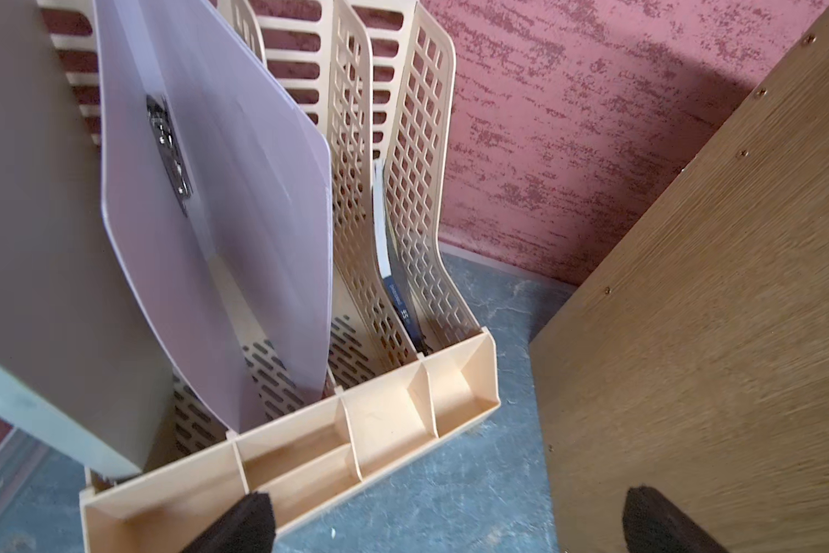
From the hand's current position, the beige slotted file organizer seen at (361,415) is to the left.
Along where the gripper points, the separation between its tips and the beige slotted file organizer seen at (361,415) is two hundred twelve millimetres.
